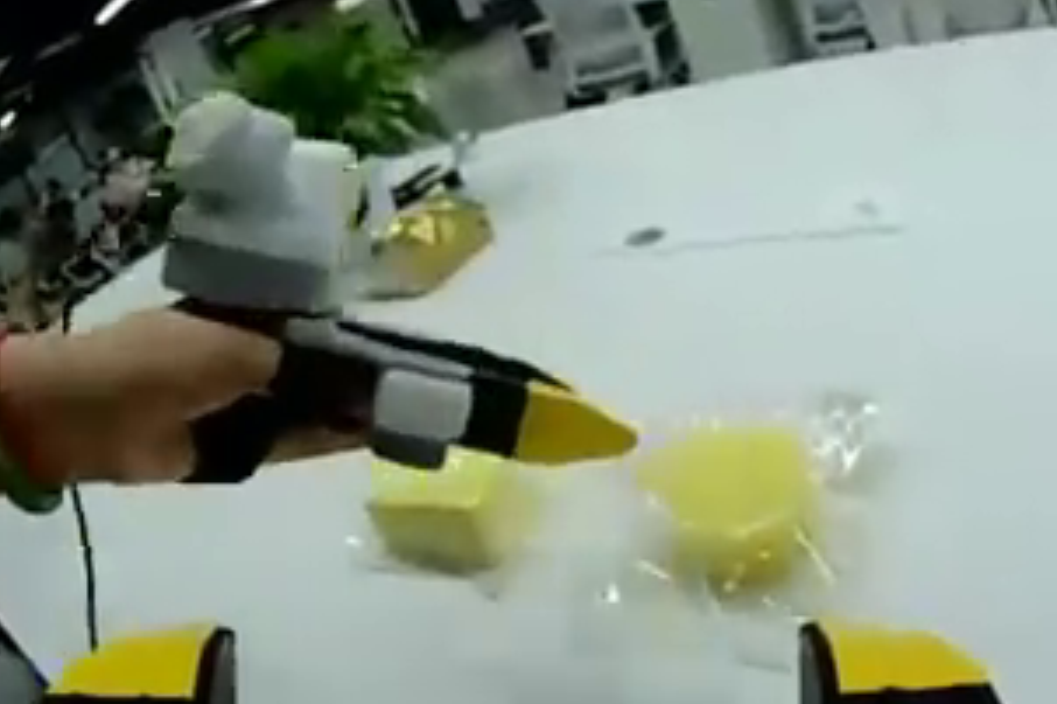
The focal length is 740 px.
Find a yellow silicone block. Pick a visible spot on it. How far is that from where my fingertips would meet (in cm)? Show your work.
Where the fingertips would meet: at (578, 612), depth ≈ 12.8 cm
Yellow silicone block: at (460, 516), depth ≈ 38.5 cm
Forward = object depth − fingertip depth = 38.5 − 12.8 = 25.7 cm
Right of the fingertips ≈ -4.1 cm
Down from the fingertips ≈ 5.5 cm
Straight-line distance = √(forward² + right² + down²) = √(25.7² + (-4.1)² + 5.5²) = 26.6 cm
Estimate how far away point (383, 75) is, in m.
0.920
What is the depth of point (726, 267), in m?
0.591
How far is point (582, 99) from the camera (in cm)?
368.0
